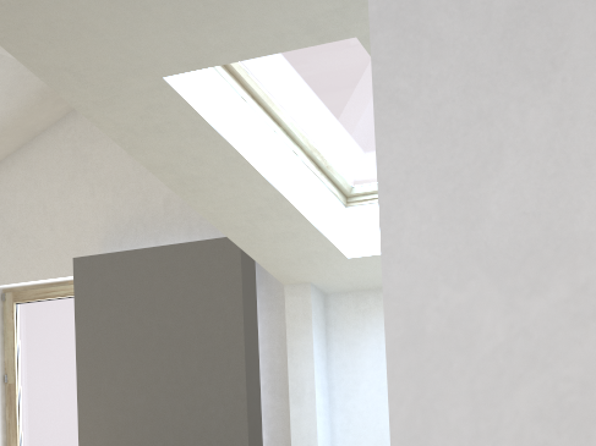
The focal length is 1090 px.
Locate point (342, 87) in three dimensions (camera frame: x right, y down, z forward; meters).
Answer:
(0.24, -0.71, 5.90)

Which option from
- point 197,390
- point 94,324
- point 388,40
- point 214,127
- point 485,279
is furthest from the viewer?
point 94,324

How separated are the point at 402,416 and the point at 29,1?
4.68 meters

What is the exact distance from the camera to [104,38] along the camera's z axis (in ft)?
17.2

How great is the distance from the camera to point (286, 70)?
5.86 meters

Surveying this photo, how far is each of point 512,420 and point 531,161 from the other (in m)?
0.17

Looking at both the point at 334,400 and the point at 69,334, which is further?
the point at 69,334

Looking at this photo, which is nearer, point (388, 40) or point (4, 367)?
point (388, 40)

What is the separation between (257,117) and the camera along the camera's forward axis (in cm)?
610

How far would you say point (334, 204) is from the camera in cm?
670

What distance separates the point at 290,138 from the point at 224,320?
93.4 inches

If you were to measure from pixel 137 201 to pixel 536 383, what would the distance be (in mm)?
8748

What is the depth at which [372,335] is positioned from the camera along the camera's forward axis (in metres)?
7.04

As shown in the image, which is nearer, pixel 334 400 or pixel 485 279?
pixel 485 279

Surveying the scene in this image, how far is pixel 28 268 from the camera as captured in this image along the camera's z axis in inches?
387

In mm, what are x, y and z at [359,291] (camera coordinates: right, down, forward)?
(398, 446, 7135)

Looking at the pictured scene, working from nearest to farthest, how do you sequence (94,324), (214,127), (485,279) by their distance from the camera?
(485,279) < (214,127) < (94,324)

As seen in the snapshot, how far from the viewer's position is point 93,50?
17.6 ft

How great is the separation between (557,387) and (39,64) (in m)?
5.11

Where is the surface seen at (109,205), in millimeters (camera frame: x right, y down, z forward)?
(-1536, -124, 9461)

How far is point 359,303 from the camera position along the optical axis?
7.12 m

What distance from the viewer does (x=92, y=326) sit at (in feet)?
29.4

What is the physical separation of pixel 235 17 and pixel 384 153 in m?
4.27
